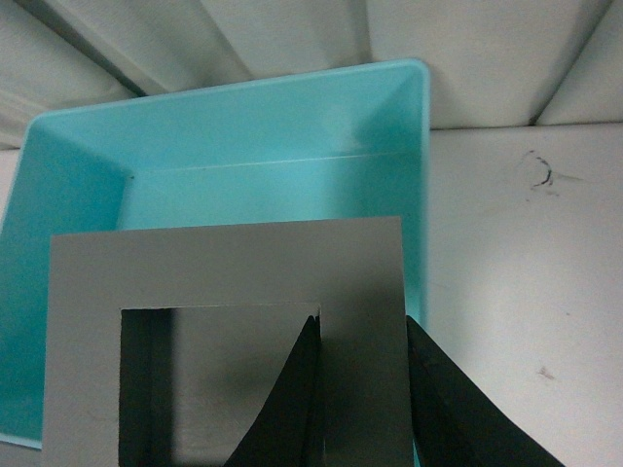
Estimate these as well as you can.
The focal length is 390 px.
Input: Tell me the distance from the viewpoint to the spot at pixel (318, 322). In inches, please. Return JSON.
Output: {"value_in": 3.7}
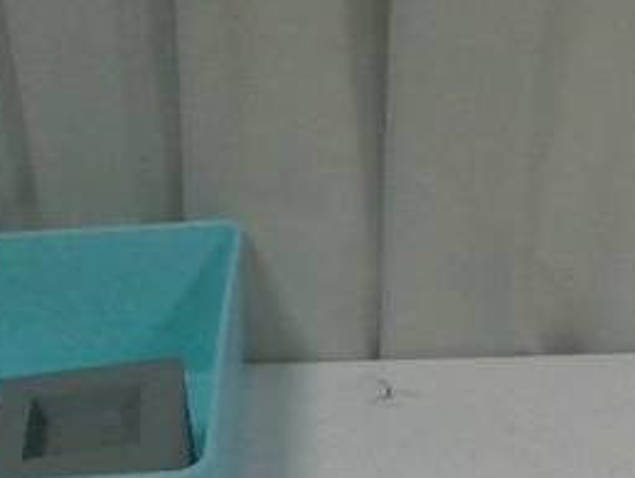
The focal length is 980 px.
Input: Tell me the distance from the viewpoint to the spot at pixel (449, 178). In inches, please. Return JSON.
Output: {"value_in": 21.8}
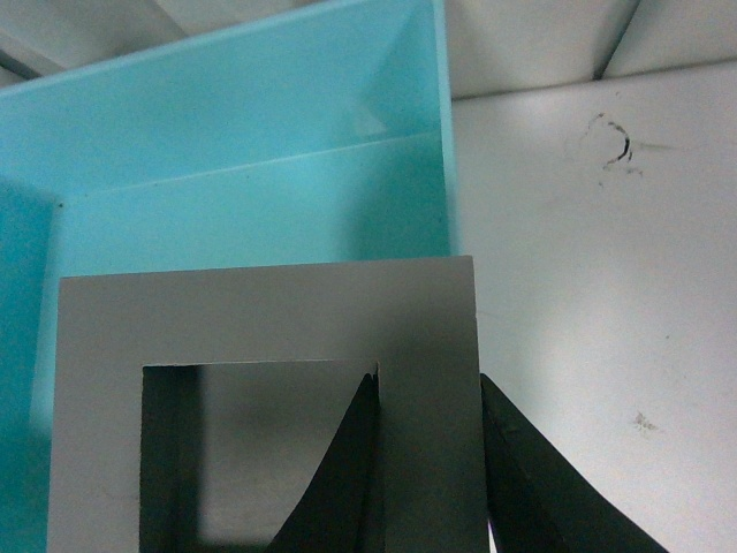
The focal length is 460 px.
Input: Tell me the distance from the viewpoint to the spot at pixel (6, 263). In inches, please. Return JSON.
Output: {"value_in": 12.1}
